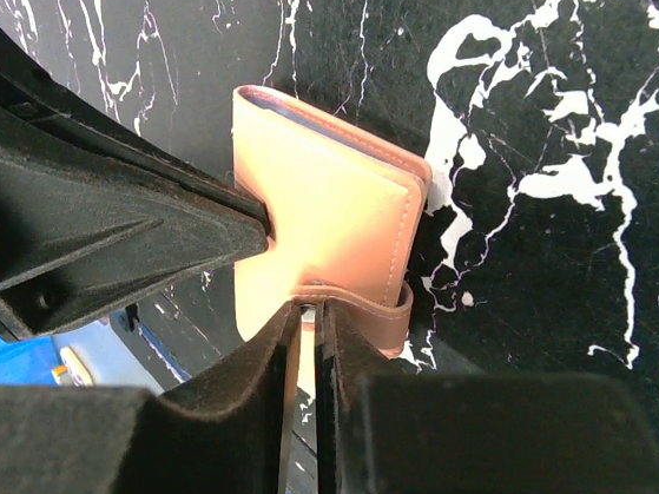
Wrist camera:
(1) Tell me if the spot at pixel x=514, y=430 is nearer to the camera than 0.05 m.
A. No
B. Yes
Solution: B
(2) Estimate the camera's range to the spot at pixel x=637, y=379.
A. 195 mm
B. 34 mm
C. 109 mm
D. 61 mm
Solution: C
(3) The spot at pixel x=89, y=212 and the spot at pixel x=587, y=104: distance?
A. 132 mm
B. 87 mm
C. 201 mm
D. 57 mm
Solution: A
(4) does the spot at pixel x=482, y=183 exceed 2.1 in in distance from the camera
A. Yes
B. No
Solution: A
